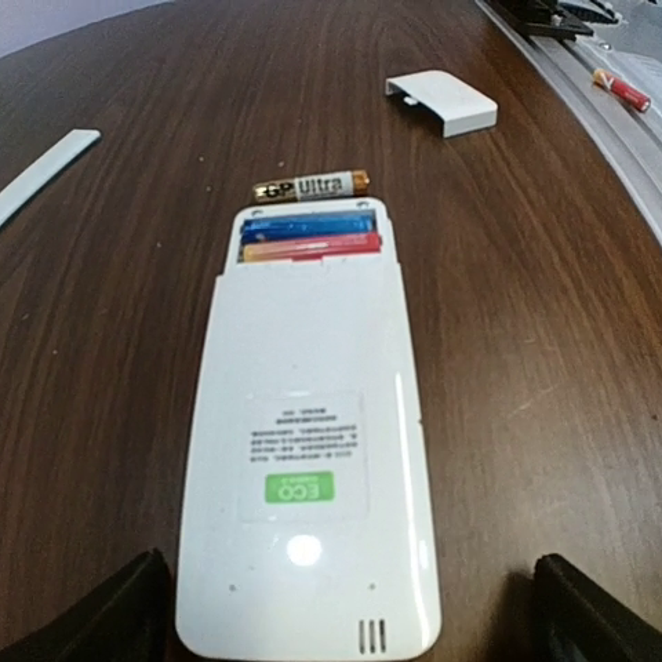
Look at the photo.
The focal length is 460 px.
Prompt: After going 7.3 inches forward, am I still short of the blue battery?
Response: No.

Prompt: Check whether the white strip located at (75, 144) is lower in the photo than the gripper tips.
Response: No.

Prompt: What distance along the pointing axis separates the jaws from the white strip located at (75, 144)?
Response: Roughly 7.4 inches ahead of the tips.

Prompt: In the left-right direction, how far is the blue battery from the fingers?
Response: Roughly 0.9 inches left for the blue battery.

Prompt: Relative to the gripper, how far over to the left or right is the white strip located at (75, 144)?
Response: Looks like 6.4 inches left.

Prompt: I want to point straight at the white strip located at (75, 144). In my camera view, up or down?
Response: Looks like up.

